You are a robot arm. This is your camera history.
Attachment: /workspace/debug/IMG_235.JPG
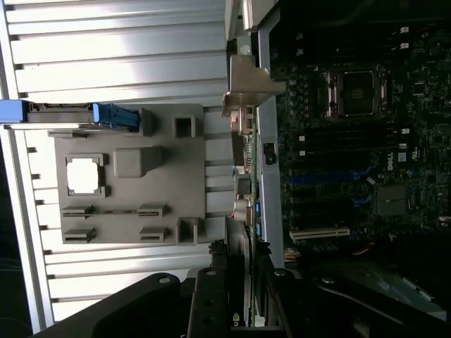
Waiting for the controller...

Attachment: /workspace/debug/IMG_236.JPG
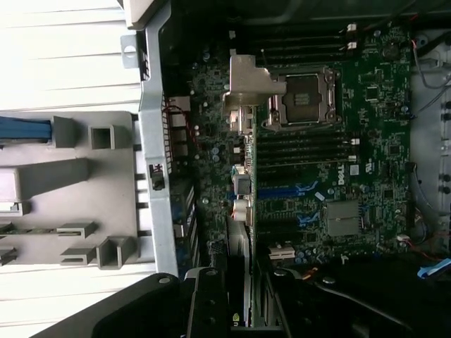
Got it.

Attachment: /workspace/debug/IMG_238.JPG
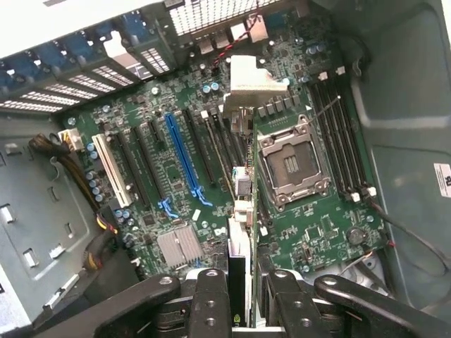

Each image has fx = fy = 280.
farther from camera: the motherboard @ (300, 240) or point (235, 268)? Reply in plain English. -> When the motherboard @ (300, 240) and point (235, 268) are compared by camera distance, the farther is the motherboard @ (300, 240).
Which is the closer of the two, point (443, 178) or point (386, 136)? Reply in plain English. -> In the comparison between point (443, 178) and point (386, 136), the closer to the camera is point (443, 178).
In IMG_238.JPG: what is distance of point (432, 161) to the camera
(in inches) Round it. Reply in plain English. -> Looking through the camera, point (432, 161) is about 9 inches away.
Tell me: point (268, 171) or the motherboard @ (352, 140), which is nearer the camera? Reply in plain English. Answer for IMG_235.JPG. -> Comparing point (268, 171) and the motherboard @ (352, 140), the smaller distance from the camera belongs to point (268, 171).
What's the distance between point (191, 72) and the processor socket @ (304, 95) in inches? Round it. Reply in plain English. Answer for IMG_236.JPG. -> Going straight from point (191, 72) to the processor socket @ (304, 95) covers 6 inches.
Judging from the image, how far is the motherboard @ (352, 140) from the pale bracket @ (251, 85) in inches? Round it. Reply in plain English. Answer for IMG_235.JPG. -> In the real scene, the motherboard @ (352, 140) and the pale bracket @ (251, 85) are separated by 13 inches, point to point.
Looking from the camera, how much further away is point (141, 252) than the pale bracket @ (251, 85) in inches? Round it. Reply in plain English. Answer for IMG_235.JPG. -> Along the optical axis, point (141, 252) lies beyond the pale bracket @ (251, 85) by 12 inches.
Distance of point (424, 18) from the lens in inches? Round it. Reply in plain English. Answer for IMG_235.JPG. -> From the lens, point (424, 18) is about 15 inches away.
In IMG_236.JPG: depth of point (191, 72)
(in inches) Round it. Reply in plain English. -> The distance between the lens and point (191, 72) is 13 inches.
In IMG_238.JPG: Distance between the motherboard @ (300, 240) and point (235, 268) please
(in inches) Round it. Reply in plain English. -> The direct distance between the motherboard @ (300, 240) and point (235, 268) works out to 9 inches.
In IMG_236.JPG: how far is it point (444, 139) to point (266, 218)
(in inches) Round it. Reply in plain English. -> The distance separating point (444, 139) and point (266, 218) is roughly 11 inches.
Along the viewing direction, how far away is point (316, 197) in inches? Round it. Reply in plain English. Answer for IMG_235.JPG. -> From the lens, point (316, 197) is about 16 inches away.
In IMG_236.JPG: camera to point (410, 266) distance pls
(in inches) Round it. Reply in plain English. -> The distance from the camera to point (410, 266) is 13 inches.
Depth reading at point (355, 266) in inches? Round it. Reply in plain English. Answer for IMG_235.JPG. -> In camera coordinates, point (355, 266) has a depth of 15 inches.
